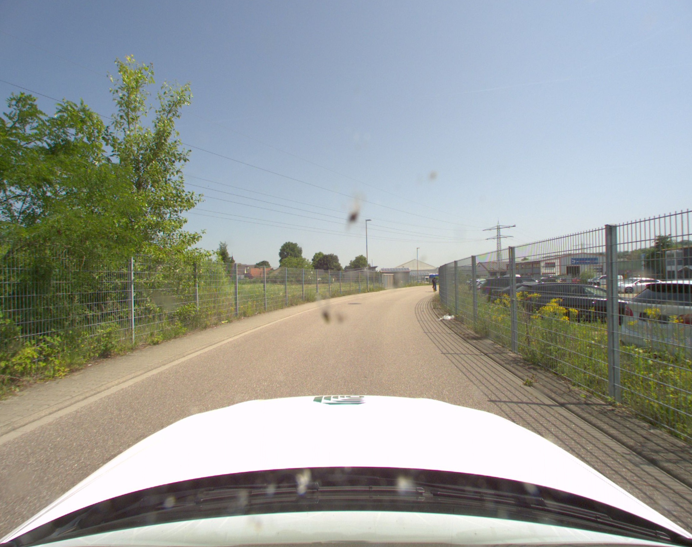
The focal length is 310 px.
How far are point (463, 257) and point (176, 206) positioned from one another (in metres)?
8.71

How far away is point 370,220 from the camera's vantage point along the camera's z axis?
108 ft

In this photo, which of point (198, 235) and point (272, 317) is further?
point (272, 317)

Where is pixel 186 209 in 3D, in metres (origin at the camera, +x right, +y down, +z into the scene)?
(-4.90, -1.92, 9.40)

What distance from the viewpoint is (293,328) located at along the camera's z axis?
954 cm

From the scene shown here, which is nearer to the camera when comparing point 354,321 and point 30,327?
point 30,327

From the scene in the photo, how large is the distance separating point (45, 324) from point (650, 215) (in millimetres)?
8852

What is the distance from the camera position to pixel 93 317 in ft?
21.4

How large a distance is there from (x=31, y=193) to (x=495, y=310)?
28.9 ft

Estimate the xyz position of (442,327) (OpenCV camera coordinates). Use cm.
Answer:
(293, 163, 966)

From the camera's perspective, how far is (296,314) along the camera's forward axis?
529 inches

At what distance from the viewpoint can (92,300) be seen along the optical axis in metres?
6.66

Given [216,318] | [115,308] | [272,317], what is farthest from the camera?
[272,317]

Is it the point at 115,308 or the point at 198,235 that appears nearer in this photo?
the point at 115,308

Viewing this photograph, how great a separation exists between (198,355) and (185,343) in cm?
115

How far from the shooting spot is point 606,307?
3.79 meters

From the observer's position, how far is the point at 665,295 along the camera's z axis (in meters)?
3.10

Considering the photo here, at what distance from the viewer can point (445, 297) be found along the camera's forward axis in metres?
13.9

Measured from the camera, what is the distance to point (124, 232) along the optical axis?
6394 millimetres

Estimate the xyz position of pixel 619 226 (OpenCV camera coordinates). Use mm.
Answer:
(3076, -519, 3649)

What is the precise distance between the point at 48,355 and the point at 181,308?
3742mm

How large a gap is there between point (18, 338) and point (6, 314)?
43cm

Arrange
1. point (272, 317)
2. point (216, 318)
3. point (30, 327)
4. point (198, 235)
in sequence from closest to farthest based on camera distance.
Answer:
point (30, 327) → point (198, 235) → point (216, 318) → point (272, 317)
